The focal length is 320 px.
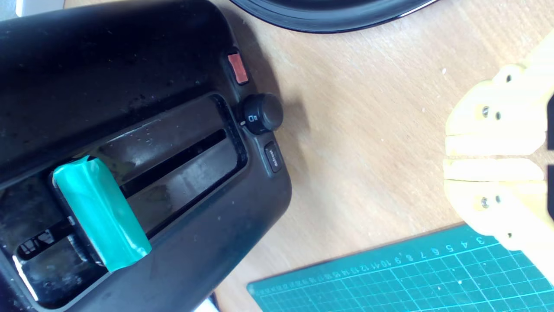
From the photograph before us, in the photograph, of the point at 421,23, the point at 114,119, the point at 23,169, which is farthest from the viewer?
the point at 421,23

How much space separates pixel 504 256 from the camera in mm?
275

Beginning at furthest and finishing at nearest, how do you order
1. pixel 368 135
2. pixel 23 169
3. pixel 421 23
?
pixel 368 135
pixel 421 23
pixel 23 169

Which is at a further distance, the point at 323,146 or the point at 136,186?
the point at 323,146

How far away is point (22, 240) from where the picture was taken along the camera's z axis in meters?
0.151

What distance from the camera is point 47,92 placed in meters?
0.165

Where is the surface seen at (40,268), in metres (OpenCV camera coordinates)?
(-0.110, 0.051, 0.155)

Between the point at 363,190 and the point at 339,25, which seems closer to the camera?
the point at 339,25

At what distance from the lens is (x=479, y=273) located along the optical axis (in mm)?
295

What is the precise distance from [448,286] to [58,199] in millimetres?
341

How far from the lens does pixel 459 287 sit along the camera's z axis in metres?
0.313

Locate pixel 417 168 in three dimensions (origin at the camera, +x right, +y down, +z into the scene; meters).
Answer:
(0.133, 0.004, 0.288)

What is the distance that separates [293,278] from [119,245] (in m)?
0.340

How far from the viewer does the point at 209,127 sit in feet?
0.816

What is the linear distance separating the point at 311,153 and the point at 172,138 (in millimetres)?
168

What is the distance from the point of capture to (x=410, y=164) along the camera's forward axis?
29.0cm

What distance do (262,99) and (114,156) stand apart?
13.0cm

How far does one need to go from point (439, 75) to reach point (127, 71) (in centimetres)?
22.3

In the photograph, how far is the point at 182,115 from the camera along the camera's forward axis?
9.02 inches

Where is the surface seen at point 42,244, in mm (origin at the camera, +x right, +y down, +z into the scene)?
(-110, 39, 157)

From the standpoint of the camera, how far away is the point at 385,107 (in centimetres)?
28.0

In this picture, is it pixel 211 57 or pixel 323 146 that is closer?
pixel 211 57

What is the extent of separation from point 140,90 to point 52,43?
5.2 centimetres
